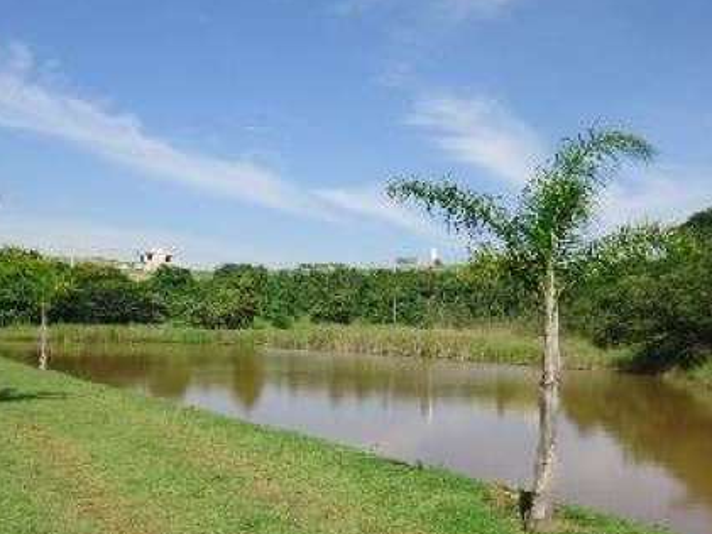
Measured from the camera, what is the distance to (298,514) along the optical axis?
13514 millimetres

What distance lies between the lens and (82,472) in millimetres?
15876

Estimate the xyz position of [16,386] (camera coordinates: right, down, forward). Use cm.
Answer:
(-1032, 363, 2910)

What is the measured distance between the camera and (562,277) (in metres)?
14.0

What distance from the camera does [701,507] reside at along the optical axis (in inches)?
739

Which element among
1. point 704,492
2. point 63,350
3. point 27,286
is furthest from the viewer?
point 63,350

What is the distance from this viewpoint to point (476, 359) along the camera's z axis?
58.1 meters

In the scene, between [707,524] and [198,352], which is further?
[198,352]

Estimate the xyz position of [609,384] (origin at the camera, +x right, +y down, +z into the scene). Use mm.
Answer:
(12140, 5630, 45683)

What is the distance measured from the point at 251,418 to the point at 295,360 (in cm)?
2542

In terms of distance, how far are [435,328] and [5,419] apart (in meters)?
52.9

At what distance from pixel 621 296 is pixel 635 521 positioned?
40.8m

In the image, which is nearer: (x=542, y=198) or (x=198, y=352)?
(x=542, y=198)

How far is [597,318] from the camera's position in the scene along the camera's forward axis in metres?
58.9

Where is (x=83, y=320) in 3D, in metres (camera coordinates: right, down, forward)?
(-22.68, 4.45, 79.94)

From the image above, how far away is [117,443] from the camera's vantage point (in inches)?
736

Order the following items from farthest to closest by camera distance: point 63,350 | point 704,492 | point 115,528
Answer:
point 63,350 → point 704,492 → point 115,528

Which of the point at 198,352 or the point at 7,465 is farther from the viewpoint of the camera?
the point at 198,352

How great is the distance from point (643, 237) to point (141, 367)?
1552 inches

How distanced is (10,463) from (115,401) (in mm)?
9807

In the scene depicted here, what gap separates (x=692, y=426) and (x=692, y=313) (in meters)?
16.8

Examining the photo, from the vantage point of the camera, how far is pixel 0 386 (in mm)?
28835

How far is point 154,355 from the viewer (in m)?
58.5
